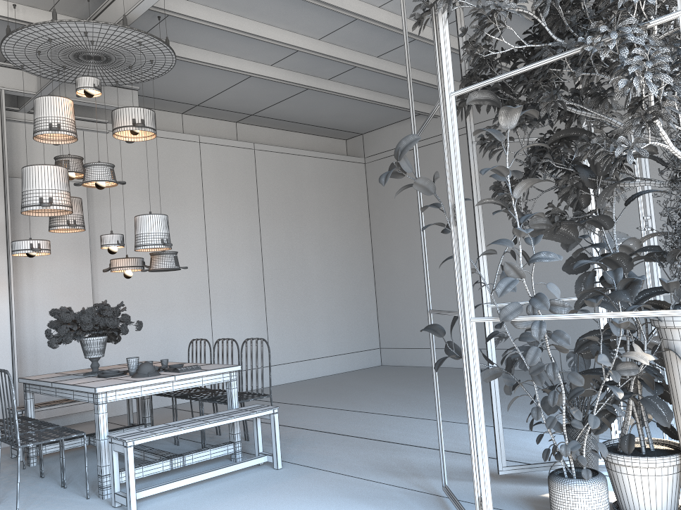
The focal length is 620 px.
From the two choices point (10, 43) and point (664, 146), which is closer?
point (664, 146)

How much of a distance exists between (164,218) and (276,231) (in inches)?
190

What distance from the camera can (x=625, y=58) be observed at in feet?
8.14

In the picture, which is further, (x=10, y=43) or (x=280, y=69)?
(x=280, y=69)

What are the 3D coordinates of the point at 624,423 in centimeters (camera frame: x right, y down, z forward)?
(154, 92, 340)

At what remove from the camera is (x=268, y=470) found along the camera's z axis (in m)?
4.84

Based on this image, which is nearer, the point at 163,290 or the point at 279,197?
the point at 163,290

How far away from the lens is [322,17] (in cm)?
678

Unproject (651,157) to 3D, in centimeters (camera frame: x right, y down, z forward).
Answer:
(169, -53, 341)

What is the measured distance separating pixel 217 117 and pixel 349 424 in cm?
577

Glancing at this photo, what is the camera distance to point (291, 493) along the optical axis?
4205 mm

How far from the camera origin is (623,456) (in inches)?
127

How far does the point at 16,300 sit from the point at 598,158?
6.65 metres

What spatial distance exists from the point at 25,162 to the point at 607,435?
7010mm

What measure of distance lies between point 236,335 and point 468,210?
416 centimetres

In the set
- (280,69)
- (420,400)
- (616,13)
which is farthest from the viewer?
(280,69)

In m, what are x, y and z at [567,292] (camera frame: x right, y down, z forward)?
(3.21, 0.53, 8.83)

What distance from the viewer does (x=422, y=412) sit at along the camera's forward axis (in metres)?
6.67

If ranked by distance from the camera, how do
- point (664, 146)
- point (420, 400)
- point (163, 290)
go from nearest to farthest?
1. point (664, 146)
2. point (420, 400)
3. point (163, 290)

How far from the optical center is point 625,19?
2.41 m

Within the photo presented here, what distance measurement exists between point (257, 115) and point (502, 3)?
7566 mm

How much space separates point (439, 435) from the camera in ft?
12.6

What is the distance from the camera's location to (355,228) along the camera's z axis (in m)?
11.4
